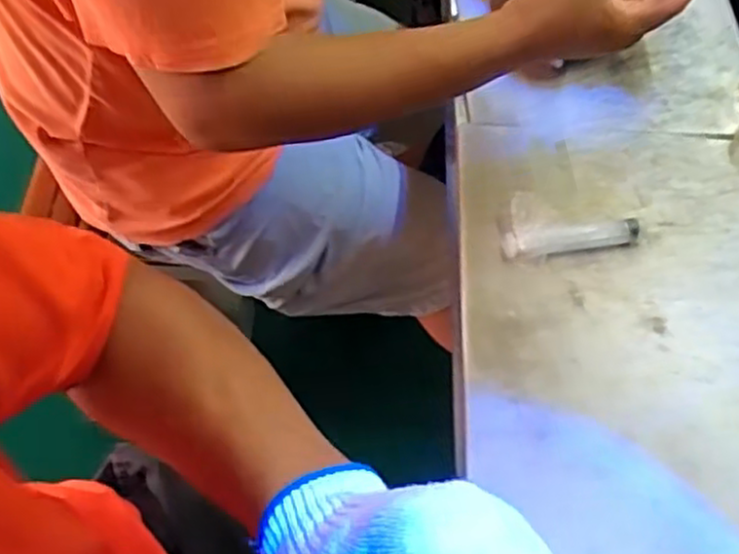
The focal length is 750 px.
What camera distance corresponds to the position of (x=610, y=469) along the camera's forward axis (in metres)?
0.539

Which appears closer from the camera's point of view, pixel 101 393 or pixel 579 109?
pixel 101 393

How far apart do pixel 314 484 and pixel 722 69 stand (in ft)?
2.255

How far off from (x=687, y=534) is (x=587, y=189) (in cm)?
30.2

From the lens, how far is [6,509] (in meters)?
0.353

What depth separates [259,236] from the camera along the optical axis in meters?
0.852

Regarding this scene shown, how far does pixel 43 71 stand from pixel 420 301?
51.8 centimetres

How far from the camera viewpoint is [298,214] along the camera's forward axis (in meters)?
0.847

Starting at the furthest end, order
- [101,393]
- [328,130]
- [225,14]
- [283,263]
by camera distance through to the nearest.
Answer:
1. [283,263]
2. [328,130]
3. [225,14]
4. [101,393]

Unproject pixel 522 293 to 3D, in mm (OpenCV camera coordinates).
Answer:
(125, 14, 620)

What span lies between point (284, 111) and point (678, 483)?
0.388 m

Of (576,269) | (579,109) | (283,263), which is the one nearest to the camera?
(576,269)

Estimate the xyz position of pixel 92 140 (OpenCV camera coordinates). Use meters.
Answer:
(-0.275, -0.135, 0.746)

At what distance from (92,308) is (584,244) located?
418 millimetres

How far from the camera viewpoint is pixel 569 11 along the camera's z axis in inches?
20.96

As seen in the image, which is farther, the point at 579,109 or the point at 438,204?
the point at 438,204

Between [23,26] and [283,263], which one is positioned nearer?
[23,26]

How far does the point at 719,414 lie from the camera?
1.882 ft

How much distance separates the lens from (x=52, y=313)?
1.190 ft

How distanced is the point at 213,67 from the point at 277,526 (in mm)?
333

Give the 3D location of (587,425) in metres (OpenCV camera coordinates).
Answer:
(0.160, 0.109, 0.552)

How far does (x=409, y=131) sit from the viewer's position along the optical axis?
1138 mm

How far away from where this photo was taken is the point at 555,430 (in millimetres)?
549
